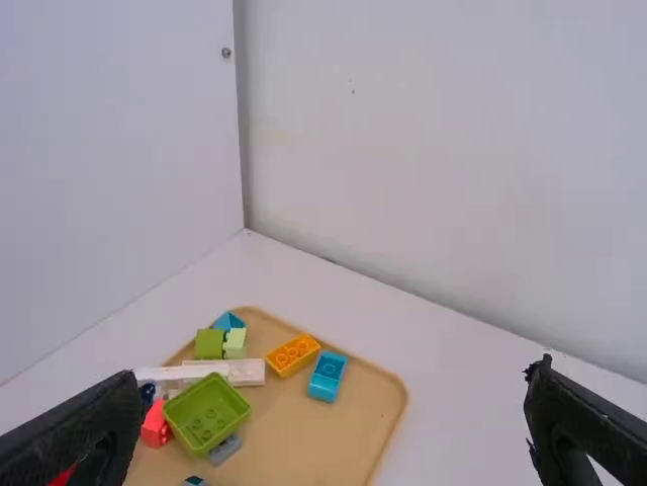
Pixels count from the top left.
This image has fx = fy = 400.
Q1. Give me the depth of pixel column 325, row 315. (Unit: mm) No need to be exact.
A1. 574 mm

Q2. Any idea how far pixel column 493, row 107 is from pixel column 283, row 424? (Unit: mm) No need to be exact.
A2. 445 mm

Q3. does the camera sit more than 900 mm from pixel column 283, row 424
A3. no

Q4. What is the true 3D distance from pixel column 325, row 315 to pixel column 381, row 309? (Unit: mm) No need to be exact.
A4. 88 mm

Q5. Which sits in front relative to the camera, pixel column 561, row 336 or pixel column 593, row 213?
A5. pixel column 593, row 213

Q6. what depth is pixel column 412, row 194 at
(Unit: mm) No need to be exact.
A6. 588 mm

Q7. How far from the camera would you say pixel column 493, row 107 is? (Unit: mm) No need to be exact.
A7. 485 mm

